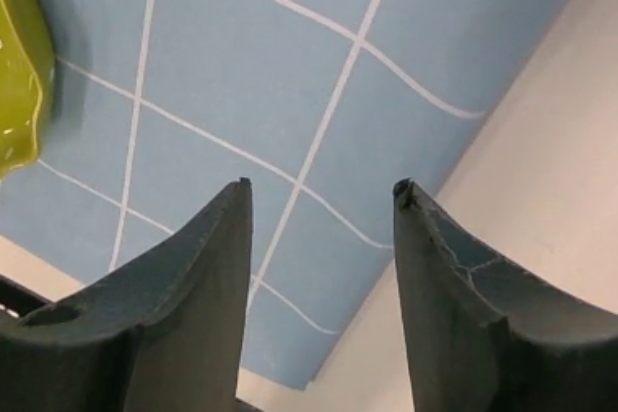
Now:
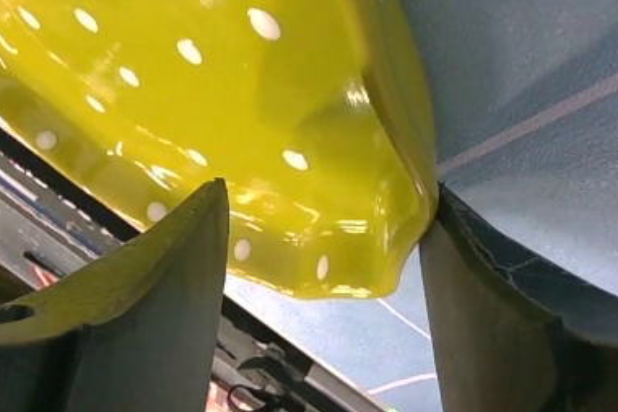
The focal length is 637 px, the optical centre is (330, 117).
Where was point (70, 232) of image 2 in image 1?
hidden
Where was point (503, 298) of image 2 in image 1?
on the gripper
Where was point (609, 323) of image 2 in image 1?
on the gripper
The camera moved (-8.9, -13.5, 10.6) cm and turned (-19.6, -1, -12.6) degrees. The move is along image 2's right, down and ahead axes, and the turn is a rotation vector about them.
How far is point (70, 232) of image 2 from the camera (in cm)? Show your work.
Match in image 1: hidden, so can't triangulate
Depth by eye ~ 43.6 cm
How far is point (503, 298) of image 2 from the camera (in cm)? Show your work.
Match in image 1: it moves with the camera, so can't triangulate
Depth by eye ~ 8.0 cm
